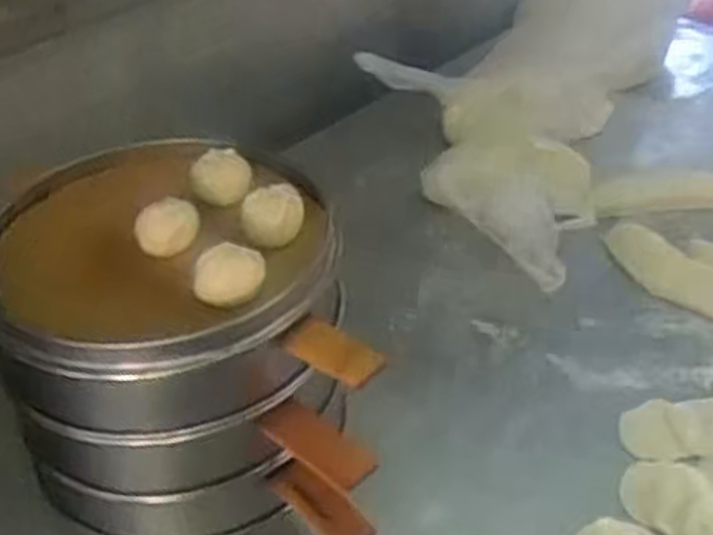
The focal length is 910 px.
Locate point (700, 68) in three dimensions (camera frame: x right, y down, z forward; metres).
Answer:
(0.451, -0.261, 1.183)

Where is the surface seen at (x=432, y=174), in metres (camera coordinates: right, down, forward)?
(0.075, -0.093, 0.905)

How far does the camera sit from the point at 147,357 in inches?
20.74

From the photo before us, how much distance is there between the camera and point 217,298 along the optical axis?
0.562 meters

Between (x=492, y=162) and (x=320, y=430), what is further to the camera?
(x=492, y=162)

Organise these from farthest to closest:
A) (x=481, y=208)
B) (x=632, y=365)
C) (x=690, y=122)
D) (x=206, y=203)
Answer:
1. (x=690, y=122)
2. (x=481, y=208)
3. (x=632, y=365)
4. (x=206, y=203)

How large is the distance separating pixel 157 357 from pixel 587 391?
0.381 m

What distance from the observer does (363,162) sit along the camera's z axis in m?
0.932

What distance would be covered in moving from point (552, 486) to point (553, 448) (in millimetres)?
40

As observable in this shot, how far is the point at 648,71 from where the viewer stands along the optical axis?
110.3cm

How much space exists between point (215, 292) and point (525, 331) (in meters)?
0.336

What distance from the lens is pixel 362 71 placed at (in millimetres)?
1009

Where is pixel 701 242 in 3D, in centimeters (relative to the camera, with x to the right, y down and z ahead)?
(32.9, -2.4, 86.5)

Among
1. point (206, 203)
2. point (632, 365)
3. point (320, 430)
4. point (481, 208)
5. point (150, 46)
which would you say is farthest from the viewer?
point (150, 46)

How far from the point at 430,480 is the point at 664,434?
0.600ft

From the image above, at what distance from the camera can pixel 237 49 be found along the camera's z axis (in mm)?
973

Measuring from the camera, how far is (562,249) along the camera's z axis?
2.825 ft

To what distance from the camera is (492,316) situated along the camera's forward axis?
2.676 ft

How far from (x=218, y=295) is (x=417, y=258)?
340 millimetres

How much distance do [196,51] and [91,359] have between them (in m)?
0.521

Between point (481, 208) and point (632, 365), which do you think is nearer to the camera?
point (632, 365)

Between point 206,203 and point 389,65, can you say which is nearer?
point 206,203

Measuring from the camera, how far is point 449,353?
2.582ft
